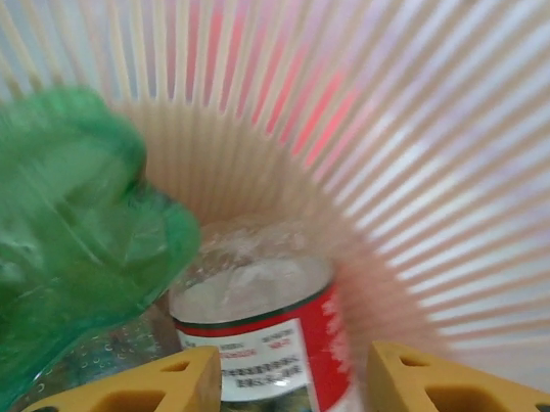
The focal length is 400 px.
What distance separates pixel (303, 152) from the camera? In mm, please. 129 millimetres
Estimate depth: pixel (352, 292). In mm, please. 149 millimetres
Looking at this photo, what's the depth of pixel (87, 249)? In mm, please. 123 millimetres
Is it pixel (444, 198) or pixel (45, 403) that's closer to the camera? Pixel (45, 403)
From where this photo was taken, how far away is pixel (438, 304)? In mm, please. 121 millimetres
